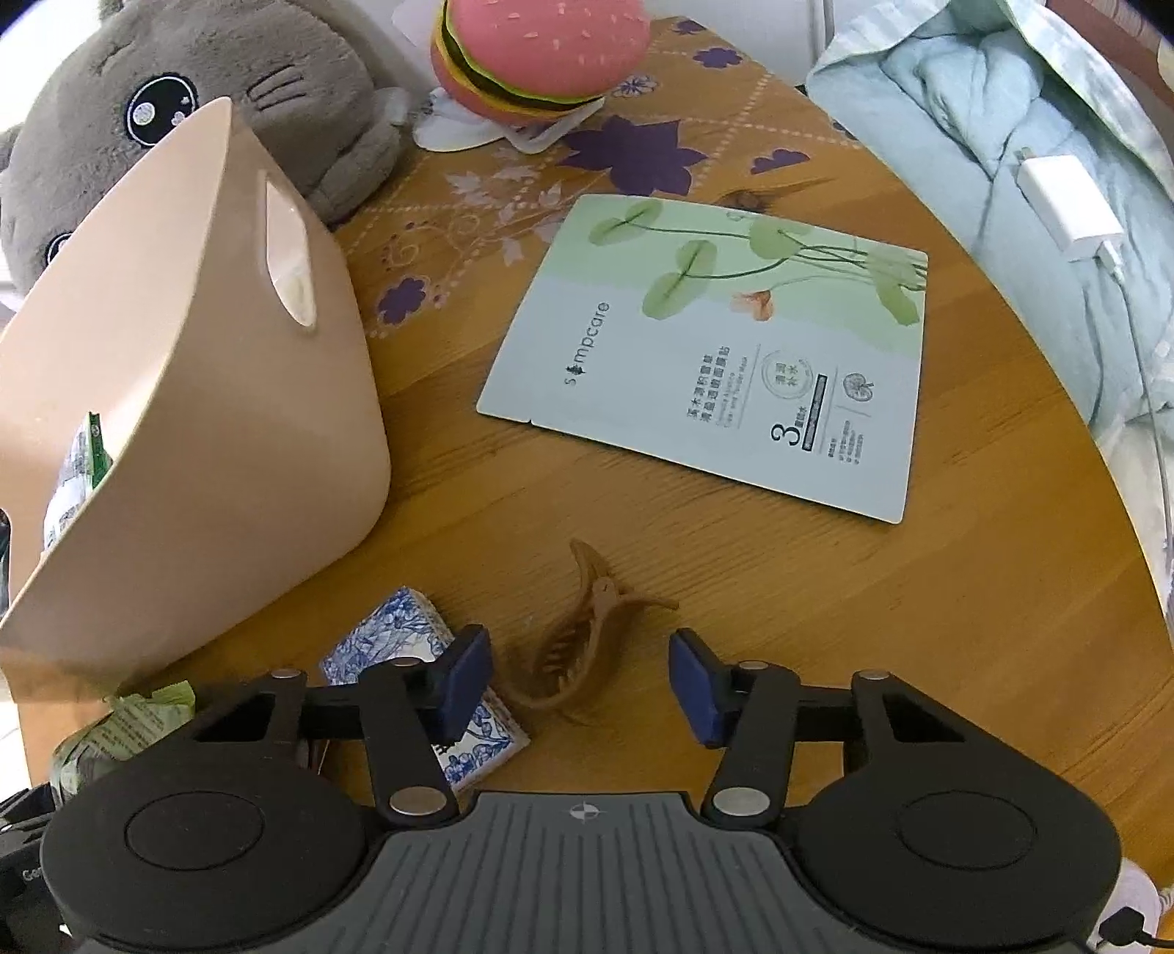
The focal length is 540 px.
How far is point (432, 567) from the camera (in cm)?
18.7
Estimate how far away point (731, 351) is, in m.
0.187
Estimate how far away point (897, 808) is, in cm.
5.0
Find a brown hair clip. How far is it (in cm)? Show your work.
Position in the image: (577, 654)
Endpoints: (538, 709), (618, 583)
Size in the image = √((618 - 538)² + (709 - 583)²) = 149 px
Actual size ≈ 4.9 cm
Distance = focal length × actual size / size in the image = 540 × 4.9 / 149 = 17.8 cm
